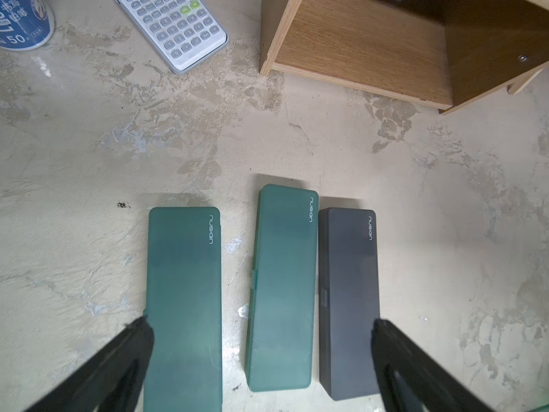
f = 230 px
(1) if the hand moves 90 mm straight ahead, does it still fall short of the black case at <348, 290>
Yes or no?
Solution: Yes.
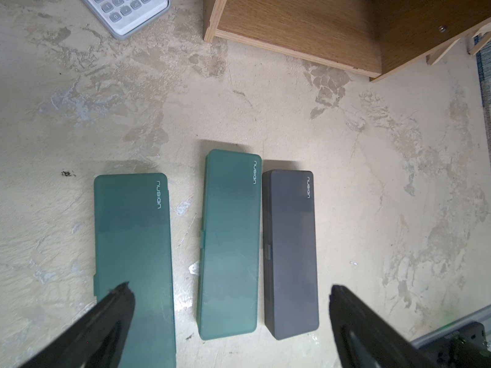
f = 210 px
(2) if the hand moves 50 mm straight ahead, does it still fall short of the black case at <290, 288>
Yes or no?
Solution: Yes.
